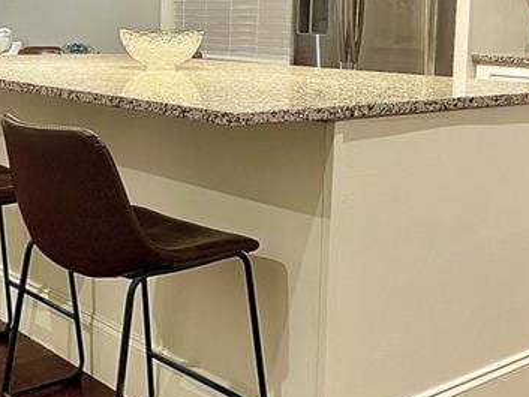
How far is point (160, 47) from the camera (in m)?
2.723
